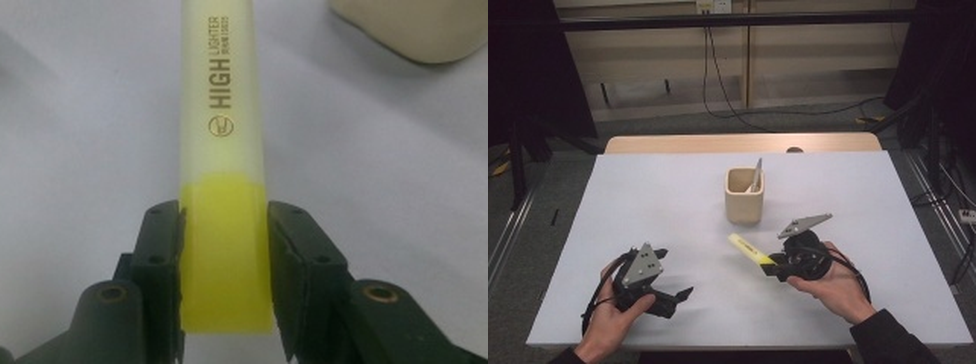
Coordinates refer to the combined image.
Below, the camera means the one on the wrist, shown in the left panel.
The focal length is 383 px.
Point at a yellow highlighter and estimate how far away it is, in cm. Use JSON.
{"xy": [223, 165], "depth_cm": 8.9}
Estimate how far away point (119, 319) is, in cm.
6.2
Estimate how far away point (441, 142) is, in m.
0.162
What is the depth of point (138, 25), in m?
0.223
